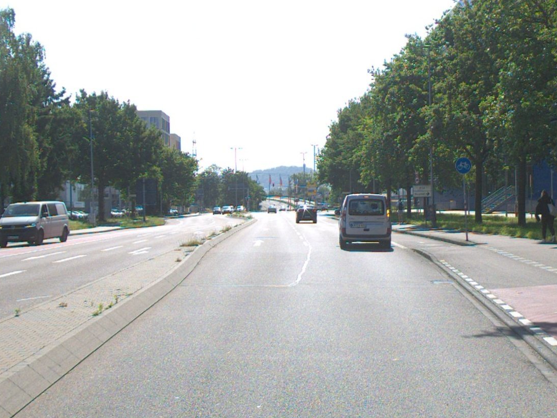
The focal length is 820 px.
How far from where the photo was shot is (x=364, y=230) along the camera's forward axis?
2713 cm

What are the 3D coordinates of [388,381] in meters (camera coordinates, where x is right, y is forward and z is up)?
(0.94, 7.00, -1.41)

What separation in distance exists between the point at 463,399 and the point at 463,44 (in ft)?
138

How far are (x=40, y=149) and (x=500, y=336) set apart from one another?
53225mm

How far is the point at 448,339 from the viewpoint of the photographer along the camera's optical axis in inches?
360

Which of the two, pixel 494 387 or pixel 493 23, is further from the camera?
pixel 493 23

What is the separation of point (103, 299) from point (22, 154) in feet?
141

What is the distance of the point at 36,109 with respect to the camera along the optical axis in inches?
2345

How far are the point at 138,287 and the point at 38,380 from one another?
21.0 feet

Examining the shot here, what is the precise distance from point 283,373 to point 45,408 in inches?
83.1

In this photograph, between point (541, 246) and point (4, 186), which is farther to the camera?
point (4, 186)

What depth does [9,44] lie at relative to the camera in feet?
167

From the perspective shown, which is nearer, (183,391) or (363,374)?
(183,391)

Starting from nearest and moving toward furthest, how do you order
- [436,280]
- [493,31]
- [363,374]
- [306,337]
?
[363,374] → [306,337] → [436,280] → [493,31]

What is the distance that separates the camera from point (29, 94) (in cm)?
5554

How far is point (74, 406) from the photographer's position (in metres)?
6.32

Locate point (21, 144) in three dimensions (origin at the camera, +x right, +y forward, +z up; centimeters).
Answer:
(-1587, 5247, 382)

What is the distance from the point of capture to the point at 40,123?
57830 mm

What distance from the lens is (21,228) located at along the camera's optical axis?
3847 cm

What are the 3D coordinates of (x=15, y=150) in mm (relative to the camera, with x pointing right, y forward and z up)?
(-15885, 51397, 3412)

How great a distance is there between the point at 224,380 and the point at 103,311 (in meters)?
3.52

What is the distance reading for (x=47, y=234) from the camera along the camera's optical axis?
130 feet

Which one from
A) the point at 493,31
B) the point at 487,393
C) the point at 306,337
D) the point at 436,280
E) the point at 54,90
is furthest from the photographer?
the point at 54,90
